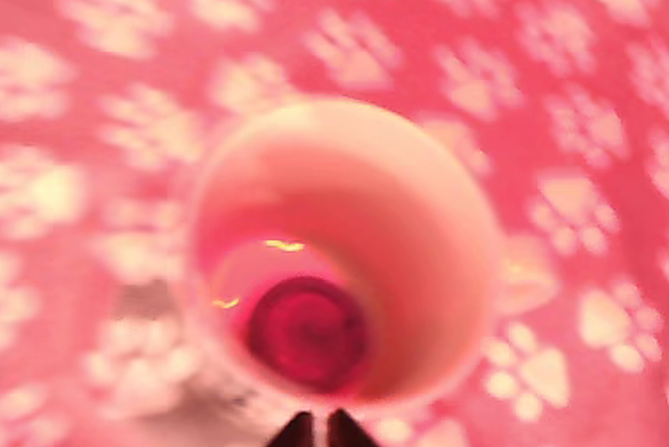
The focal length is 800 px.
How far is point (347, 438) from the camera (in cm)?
11.5
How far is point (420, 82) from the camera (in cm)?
31.2
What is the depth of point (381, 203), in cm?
23.7
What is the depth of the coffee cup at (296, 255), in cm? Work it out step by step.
Real size ~ 8.1 cm
Edge pixels: (184, 255), (502, 255)
Size in the image = 502 - 184 = 318 px
Distance = focal length * real size / size in the image = 800 * 8.1 / 318 = 20.4 cm
